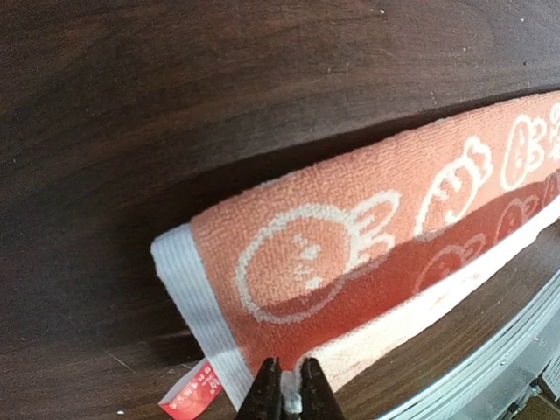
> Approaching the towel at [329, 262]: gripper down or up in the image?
up
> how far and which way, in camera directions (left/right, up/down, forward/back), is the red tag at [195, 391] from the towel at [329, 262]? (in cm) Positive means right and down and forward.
(-5.9, 6.2, 0.2)
